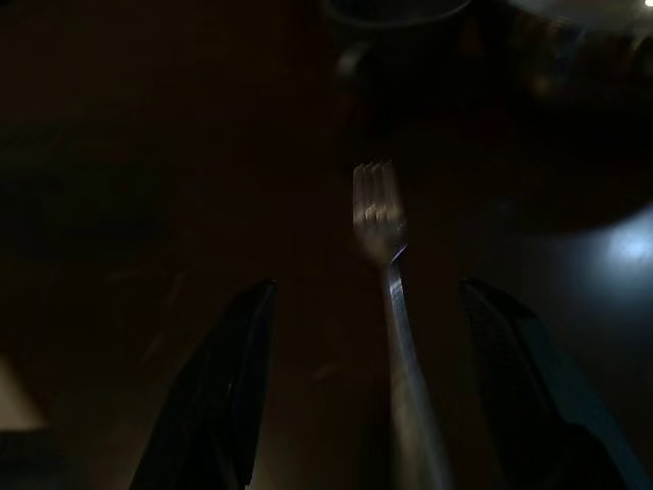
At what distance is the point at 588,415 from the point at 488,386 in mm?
19

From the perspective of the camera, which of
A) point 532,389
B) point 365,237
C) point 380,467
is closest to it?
point 532,389

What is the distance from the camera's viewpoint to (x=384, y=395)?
0.150 m

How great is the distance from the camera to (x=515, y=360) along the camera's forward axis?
73mm

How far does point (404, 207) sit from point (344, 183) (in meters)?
0.039

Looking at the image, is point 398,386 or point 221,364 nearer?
point 221,364

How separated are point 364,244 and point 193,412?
0.147 m

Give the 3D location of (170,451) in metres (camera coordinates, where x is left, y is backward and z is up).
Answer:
(0.025, -0.067, -0.035)

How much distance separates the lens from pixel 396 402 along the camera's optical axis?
148 millimetres

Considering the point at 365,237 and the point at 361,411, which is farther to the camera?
the point at 365,237

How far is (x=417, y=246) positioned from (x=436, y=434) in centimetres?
9.0

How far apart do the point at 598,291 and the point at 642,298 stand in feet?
0.056

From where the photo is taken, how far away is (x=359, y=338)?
0.549 feet

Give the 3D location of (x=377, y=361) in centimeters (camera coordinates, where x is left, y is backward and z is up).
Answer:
(-2.0, -15.9, -4.7)

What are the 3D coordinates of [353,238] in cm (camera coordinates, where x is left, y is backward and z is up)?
(-1.4, -21.0, 0.1)

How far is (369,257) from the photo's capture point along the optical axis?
7.88 inches

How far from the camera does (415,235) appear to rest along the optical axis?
0.682ft

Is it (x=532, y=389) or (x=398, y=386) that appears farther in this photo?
(x=398, y=386)

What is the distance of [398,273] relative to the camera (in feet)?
0.632

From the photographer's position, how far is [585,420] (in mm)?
66

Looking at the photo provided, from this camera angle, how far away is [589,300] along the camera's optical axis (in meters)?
0.178

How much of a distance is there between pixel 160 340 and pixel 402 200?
0.139 m

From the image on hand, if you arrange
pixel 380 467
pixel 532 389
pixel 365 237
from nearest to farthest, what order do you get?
pixel 532 389
pixel 380 467
pixel 365 237
